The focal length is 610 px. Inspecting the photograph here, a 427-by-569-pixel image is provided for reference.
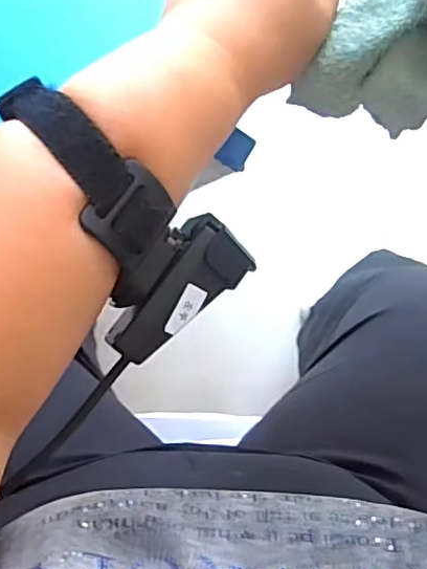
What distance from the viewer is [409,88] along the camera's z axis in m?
0.291

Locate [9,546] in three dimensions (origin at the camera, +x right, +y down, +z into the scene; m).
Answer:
(-0.082, 0.106, 0.241)

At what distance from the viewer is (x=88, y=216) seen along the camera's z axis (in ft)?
0.753

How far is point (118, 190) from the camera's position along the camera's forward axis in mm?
233

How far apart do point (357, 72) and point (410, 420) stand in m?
0.340

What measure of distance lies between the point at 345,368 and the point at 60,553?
0.383m

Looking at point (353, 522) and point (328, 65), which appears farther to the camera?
point (328, 65)

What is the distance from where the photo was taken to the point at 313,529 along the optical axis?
25.5 cm

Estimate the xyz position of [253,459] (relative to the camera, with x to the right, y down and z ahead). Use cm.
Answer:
(3.0, 12.7, 42.8)

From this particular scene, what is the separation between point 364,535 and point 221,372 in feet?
2.832

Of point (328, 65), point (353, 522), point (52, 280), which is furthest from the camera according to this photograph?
point (328, 65)

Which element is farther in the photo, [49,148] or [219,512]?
[219,512]

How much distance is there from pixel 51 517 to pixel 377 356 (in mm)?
375

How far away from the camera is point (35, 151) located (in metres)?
0.228

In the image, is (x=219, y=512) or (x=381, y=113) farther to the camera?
(x=381, y=113)

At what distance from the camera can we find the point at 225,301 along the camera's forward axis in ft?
3.637

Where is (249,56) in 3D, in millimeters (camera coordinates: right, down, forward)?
(16, -97, 266)

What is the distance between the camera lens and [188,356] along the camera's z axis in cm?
112.4

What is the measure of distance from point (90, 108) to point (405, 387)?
1.341 feet

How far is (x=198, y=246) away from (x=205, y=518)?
0.388 ft

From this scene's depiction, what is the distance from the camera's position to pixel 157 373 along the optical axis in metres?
1.128

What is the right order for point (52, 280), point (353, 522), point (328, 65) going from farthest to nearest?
point (328, 65), point (353, 522), point (52, 280)

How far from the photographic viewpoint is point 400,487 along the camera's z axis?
47.7 cm
